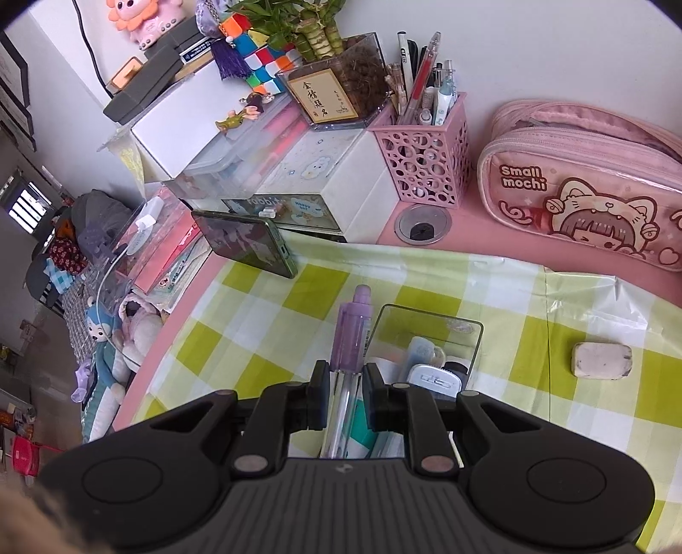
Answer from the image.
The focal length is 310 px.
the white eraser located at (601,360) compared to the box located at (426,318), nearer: The white eraser
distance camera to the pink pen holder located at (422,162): 0.27 m
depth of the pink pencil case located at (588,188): 0.16 m
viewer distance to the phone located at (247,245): 0.34 m
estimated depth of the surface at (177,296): 0.54 m
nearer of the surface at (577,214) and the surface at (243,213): The surface at (577,214)
